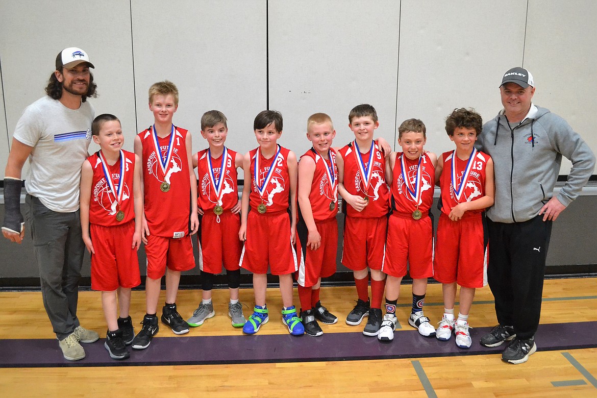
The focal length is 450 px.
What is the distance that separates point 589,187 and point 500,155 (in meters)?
1.94

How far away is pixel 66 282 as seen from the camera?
2984mm

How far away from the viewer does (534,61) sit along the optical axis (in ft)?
13.3

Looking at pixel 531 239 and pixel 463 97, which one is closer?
pixel 531 239

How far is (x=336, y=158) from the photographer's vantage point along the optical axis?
311cm

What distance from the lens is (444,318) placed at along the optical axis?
316 cm

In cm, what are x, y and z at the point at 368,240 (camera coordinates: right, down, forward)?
(50, 29, 315)

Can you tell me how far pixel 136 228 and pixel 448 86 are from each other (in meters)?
2.94

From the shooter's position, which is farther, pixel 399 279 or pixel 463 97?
pixel 463 97

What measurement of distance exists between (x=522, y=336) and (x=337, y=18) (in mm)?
2858

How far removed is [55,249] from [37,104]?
887 millimetres

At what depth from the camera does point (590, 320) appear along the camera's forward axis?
3420mm

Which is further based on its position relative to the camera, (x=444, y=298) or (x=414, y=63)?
(x=414, y=63)

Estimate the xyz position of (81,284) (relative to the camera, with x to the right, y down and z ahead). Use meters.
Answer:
(-1.94, 0.77, 4.00)

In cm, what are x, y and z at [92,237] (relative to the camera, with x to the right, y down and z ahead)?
(-130, 24, 281)

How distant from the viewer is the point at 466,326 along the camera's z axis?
310cm

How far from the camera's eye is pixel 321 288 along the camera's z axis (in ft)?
13.3

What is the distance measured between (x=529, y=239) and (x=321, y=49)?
227 centimetres

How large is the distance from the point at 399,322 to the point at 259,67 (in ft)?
7.86

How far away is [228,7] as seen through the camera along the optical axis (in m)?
3.75

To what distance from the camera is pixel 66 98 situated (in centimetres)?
274
